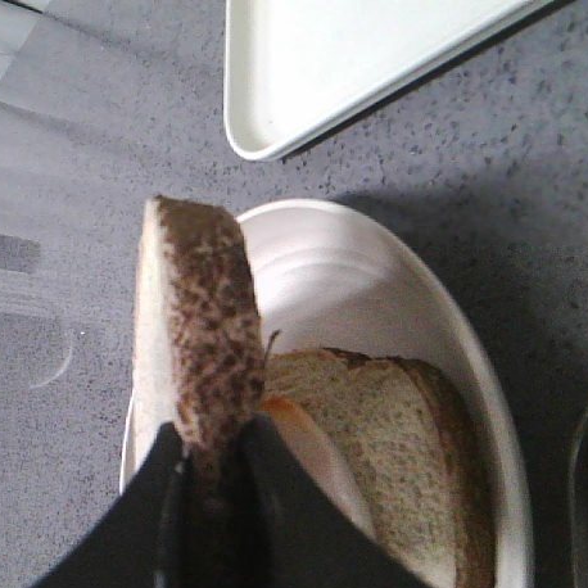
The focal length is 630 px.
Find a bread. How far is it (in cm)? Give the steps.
Position in the image: (399, 424)
Opposite edges: (328, 350), (493, 566)
Apparent size = √((493 − 328)² + (566 − 350)²) = 272 px
Actual size ≈ 7.3 cm
Depth = focal length × actual size / apparent size = 630 × 7.3 / 272 = 16.9 cm
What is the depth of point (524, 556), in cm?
13.7
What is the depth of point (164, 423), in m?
0.106
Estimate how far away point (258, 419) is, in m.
0.104
